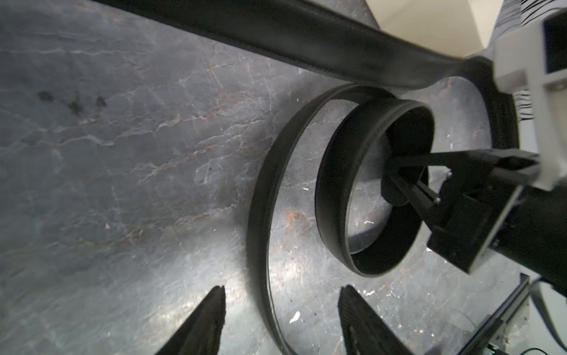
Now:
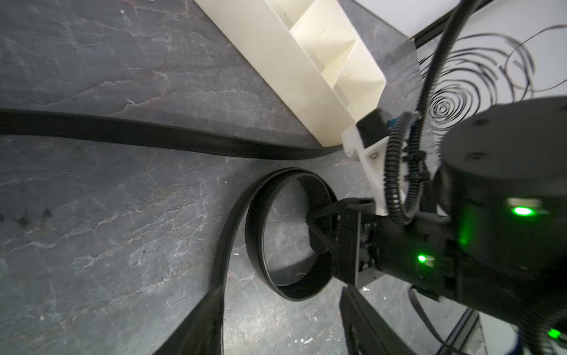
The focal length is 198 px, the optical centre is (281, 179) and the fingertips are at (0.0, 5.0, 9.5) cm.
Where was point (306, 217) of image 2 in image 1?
[385, 160]
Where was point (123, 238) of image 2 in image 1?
[187, 149]
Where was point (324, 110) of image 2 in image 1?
[431, 16]
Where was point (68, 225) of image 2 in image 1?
[126, 121]
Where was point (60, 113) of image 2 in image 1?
out of view
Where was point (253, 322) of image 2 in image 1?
[319, 266]
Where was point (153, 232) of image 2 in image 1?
[220, 147]
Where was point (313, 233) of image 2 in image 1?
[392, 182]
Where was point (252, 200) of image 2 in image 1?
[336, 132]
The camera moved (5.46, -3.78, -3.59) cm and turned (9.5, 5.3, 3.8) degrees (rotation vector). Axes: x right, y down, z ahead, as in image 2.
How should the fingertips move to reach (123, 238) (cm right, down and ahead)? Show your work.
Match in image 1: (187, 149)
Lens distortion: small, but non-square pixels can throw off triangulation
Depth by eye ≈ 16.1 cm
Right of the camera ≈ -12.9 cm
Down from the camera ≈ 4.5 cm
Offset = (right, down, depth) − fingertips = (-12.9, 4.5, 16.1) − (0.0, 5.0, 9.5) = (-12.9, -0.5, 6.6) cm
Between the fingers? no
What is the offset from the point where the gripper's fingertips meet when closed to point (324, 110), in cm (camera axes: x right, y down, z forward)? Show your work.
Match in image 1: (431, 16)
Lens distortion: small
Without the rotation = (431, 16) rotated by (-9.5, -5.3, -3.8) degrees = (382, 65)
Parallax in x = 382 − 324 = 58 px
Pixels from centre = 382 − 281 = 101 px
Depth = (focal length × move right − pixels from centre × move ahead) / parallax = (198 × 5.46 − 101 × (-3.59)) / 58 = (1081.08 − (-362.59)) / 58 = 1443.67 / 58 = 24.9 cm
Right of the camera ≈ 5.3 cm
Down from the camera ≈ -8.0 cm
Offset = (right, down, depth) − fingertips = (5.3, -8.0, 24.9) − (0.0, 5.0, 9.5) = (5.3, -13.0, 15.4) cm
Between the fingers? no
